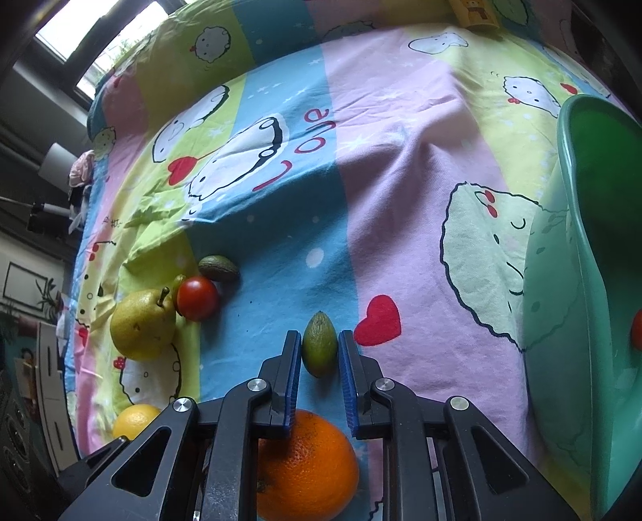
Not the pixel distance, the real one: how far is the spot at x=293, y=151 from the spot at x=377, y=147, in cm?
Answer: 6.6 centimeters
Not the pixel distance, the real one: how far is the spot at x=308, y=278 from the spot at x=363, y=404, in cm?
Answer: 8.4 centimeters
Not the pixel distance, the real one: how far is the spot at x=190, y=180 from the spot at x=466, y=314, in cm?
Answer: 25.7 centimeters
